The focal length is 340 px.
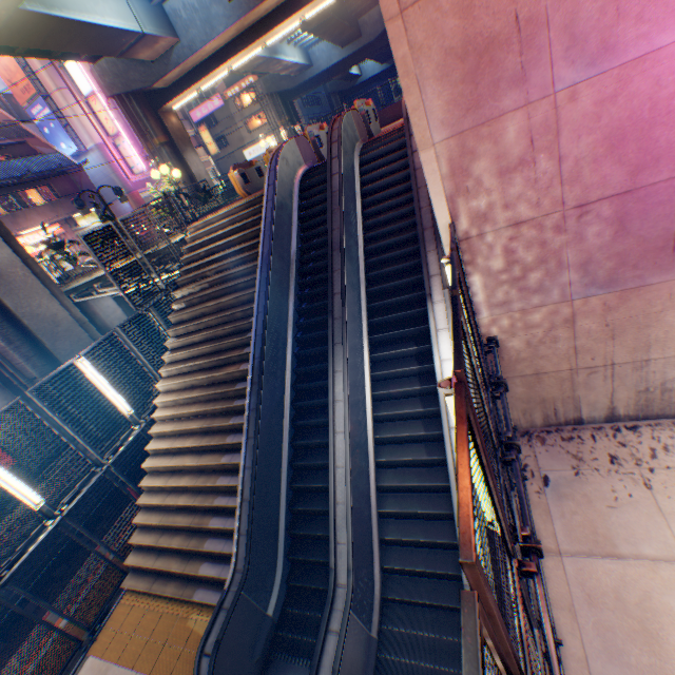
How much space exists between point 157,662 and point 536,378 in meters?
9.03

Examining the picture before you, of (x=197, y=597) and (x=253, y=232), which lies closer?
(x=197, y=597)

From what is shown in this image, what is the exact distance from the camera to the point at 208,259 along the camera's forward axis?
1059 centimetres

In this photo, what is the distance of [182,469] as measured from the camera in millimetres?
8406

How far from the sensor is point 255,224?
1027 centimetres

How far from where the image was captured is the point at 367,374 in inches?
275

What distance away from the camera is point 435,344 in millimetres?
5723

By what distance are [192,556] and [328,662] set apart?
434cm

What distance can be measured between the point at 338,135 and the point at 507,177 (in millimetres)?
5380

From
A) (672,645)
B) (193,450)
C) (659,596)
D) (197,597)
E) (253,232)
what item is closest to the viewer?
(672,645)

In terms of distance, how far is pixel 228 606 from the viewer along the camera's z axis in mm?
5461

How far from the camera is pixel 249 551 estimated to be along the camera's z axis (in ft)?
19.2

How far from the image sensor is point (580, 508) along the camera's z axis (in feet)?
18.8

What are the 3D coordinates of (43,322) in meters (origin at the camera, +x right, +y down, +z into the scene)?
(-11.66, -0.61, 13.40)

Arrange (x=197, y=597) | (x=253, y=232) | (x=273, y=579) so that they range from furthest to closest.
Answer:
(x=253, y=232), (x=197, y=597), (x=273, y=579)

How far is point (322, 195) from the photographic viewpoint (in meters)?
9.66

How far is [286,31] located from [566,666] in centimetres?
2499

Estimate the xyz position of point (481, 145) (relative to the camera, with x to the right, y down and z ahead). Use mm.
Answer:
(1986, -2656, 4656)

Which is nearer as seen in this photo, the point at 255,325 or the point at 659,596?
the point at 659,596

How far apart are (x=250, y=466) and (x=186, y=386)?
3.93 m

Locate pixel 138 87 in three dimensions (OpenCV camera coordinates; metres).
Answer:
(-11.14, -14.03, 18.91)

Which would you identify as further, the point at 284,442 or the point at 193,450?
the point at 193,450

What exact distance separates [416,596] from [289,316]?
20.0 feet
